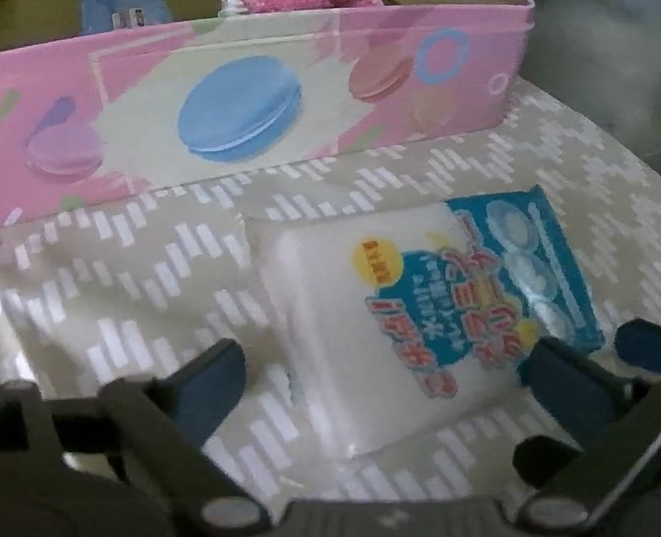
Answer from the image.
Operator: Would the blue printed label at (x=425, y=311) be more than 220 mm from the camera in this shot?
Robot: no
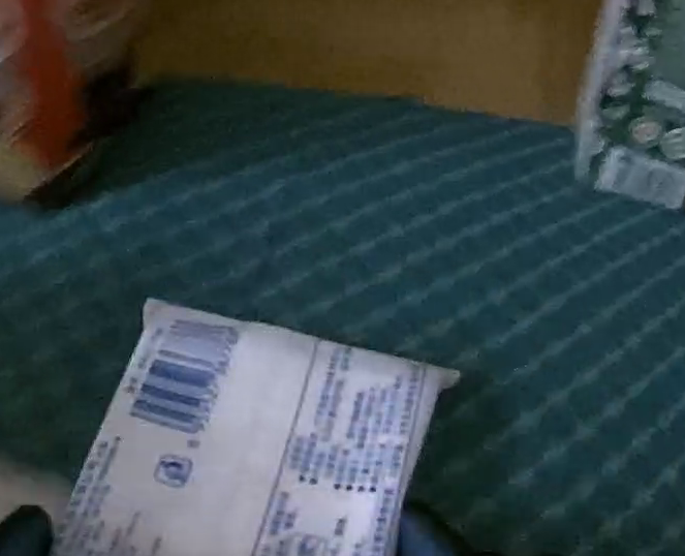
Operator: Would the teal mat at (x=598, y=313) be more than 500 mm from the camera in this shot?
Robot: no
